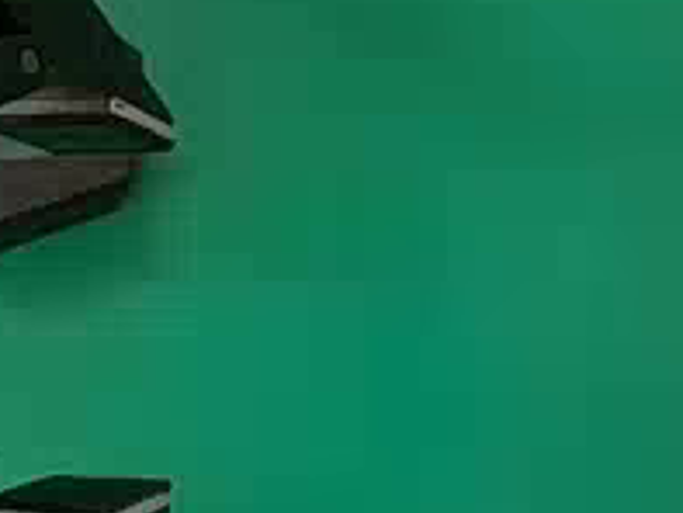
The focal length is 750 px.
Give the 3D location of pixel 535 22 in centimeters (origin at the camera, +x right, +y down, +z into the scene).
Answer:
(11.7, -14.0, 44.6)

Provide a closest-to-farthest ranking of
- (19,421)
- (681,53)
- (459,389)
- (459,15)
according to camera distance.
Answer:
1. (19,421)
2. (459,389)
3. (459,15)
4. (681,53)

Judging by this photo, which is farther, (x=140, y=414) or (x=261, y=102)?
(x=261, y=102)

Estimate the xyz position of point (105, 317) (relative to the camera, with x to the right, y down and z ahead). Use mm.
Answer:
(-94, 26, 330)

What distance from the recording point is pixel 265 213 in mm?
363

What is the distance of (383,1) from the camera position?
0.41m

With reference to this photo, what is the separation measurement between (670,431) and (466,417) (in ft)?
0.50

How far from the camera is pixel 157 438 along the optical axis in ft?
1.07

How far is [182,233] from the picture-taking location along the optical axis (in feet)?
1.14

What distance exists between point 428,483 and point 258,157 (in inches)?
7.01

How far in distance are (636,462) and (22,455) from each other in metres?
0.32

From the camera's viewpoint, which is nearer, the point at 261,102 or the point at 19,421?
the point at 19,421

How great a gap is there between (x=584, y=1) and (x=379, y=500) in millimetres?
328

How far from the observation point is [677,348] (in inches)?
17.65

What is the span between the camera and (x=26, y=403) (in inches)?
12.33

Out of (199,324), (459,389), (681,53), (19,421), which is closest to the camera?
(19,421)

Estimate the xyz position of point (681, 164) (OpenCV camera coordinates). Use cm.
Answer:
(22.7, -6.3, 47.5)

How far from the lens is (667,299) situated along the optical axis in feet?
1.48

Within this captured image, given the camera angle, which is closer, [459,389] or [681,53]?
[459,389]

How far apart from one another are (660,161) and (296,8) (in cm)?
24.9

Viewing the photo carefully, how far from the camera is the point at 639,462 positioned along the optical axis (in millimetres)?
422

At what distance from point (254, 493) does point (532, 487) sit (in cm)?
15.2

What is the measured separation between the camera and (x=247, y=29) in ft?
1.23
